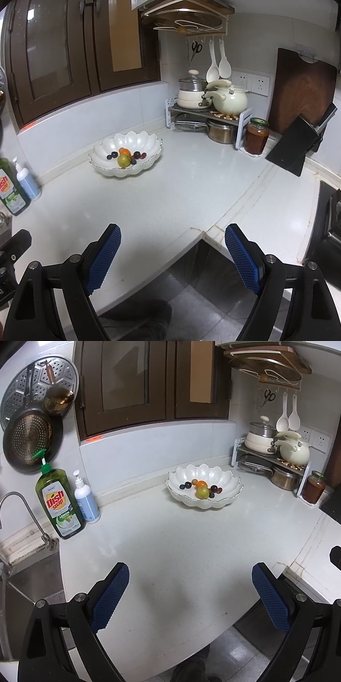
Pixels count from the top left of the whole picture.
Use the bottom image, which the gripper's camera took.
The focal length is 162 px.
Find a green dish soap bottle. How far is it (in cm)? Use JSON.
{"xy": [59, 503], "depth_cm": 35.2}
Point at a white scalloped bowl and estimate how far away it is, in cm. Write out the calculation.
Location: (226, 477)
Opposite edges: (166, 480), (239, 493)
Apparent size = √((239 - 166)² + (493 - 480)²) = 74 px
Real size ≈ 27.7 cm
Distance = focal length × real size / apparent size = 162 × 27.7 / 74 = 60.6 cm
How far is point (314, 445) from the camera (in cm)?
57.8
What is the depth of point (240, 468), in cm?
84.8
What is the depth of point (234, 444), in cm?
74.9
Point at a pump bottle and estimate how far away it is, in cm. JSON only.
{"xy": [86, 501], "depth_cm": 42.5}
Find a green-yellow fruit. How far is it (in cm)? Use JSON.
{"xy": [202, 492], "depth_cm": 55.9}
